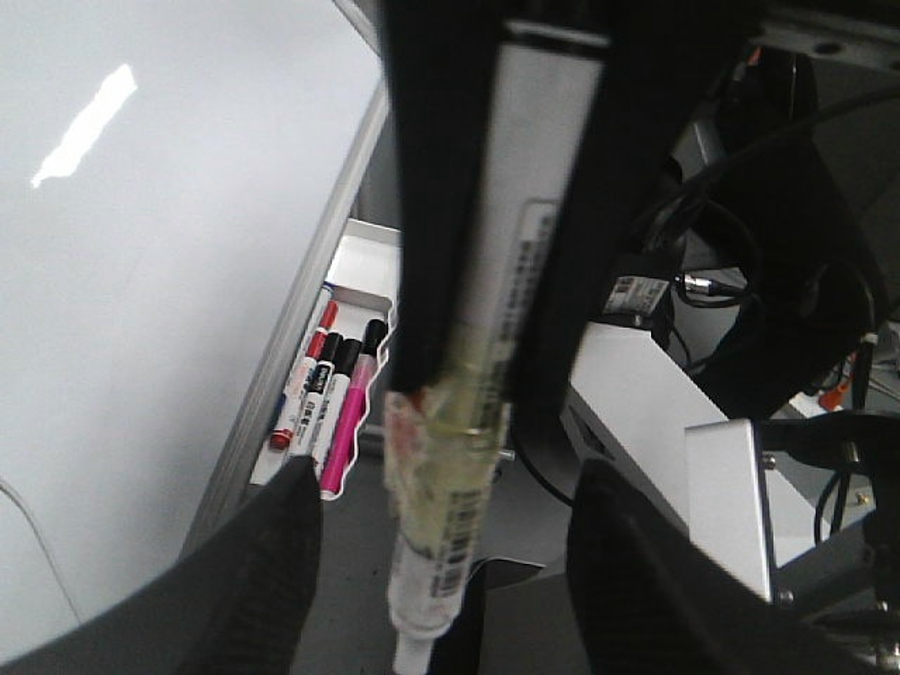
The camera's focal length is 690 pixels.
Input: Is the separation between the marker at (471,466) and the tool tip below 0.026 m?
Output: yep
